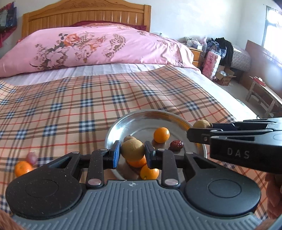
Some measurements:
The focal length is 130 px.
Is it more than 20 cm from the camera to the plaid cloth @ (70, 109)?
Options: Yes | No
Yes

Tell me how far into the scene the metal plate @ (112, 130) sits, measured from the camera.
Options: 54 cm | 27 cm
27 cm

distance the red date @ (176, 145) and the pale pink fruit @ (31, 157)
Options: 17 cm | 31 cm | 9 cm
31 cm

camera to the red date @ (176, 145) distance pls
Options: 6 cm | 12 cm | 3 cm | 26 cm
26 cm

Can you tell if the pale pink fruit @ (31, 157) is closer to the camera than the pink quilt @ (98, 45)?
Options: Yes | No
Yes

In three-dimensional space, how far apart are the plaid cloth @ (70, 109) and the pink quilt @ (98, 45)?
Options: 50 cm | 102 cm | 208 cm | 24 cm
50 cm

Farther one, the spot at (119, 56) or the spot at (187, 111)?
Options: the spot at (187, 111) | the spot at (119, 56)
the spot at (119, 56)

